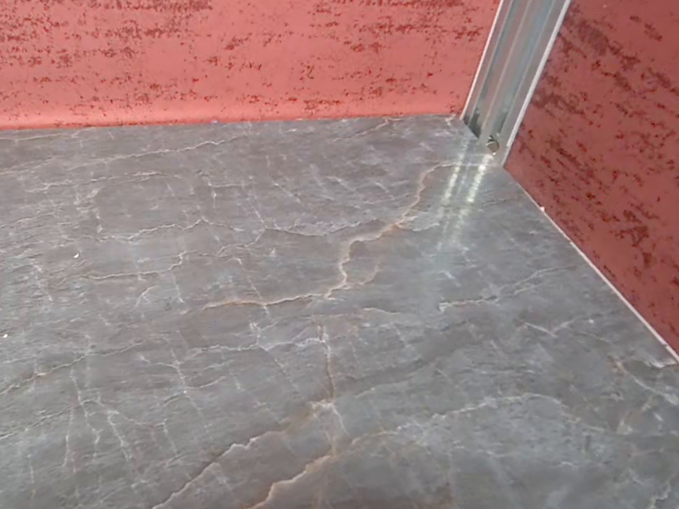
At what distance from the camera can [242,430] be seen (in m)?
0.221

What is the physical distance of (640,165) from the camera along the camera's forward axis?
39.9cm

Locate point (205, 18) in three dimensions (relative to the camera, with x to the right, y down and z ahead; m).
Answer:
(-0.104, -0.168, 0.406)

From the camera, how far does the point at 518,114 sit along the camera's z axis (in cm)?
48.5

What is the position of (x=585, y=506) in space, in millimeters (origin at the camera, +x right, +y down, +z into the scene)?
(89, 90, 232)

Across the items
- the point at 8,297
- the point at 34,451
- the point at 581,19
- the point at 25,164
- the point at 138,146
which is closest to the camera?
the point at 34,451

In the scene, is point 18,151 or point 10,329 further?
point 18,151

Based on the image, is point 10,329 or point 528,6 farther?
point 528,6

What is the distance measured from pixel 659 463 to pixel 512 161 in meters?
0.288

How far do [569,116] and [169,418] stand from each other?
1.171 feet

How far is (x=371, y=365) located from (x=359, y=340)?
15 mm

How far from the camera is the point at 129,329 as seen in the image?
249 mm

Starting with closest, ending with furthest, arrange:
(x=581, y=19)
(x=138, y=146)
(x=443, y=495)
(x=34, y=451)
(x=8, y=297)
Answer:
(x=34, y=451) → (x=443, y=495) → (x=8, y=297) → (x=138, y=146) → (x=581, y=19)

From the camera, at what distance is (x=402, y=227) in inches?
13.80

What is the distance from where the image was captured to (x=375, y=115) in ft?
1.643

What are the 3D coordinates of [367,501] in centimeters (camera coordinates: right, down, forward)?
(0.9, 8.8, 21.1)

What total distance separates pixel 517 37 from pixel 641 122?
0.388ft

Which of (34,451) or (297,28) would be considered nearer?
(34,451)

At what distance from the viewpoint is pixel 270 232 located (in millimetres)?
326

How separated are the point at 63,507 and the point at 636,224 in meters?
0.373

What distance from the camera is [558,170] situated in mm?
456

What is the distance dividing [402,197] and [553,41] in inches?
6.89

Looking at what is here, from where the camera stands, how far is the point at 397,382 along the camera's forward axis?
0.848ft
